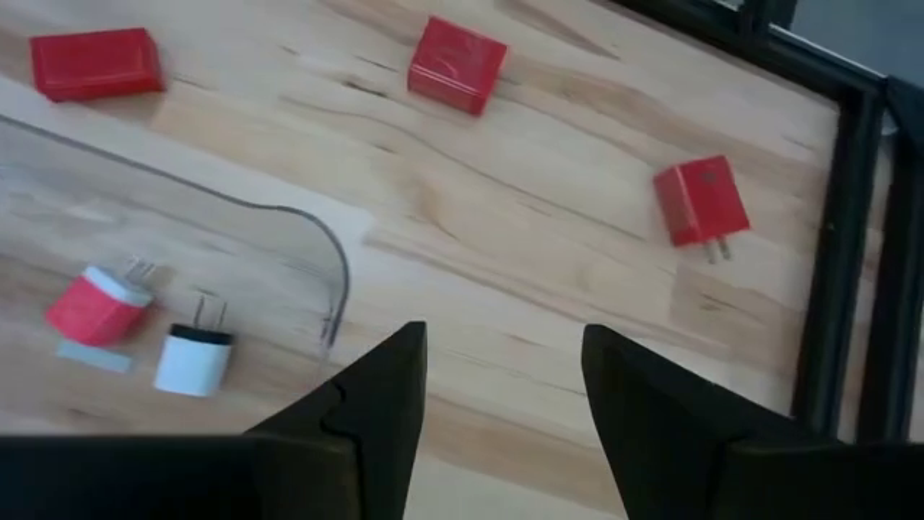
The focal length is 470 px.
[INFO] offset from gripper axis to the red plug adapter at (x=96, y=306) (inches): left: 8, then down: 2
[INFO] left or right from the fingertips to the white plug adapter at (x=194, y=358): left
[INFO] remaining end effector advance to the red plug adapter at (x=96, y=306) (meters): 0.12
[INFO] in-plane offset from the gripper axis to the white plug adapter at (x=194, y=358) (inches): left: 6, then down: 3
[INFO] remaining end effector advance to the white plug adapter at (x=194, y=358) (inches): 5
